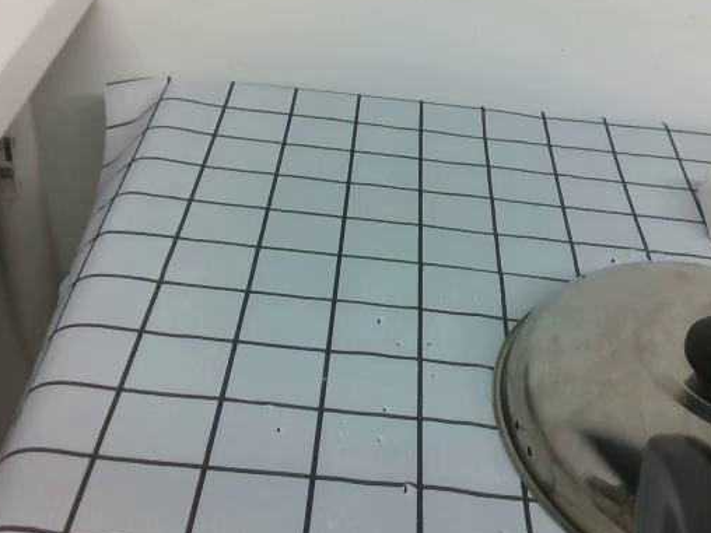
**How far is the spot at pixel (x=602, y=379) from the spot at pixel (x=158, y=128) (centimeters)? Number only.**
34.8

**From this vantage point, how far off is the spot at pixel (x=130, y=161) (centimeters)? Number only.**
55.1

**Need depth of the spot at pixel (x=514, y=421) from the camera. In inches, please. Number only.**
15.3

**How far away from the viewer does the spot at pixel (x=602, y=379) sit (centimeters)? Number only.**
38.5

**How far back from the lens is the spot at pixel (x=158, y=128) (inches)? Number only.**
22.9

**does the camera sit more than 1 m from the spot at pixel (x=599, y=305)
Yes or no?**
no

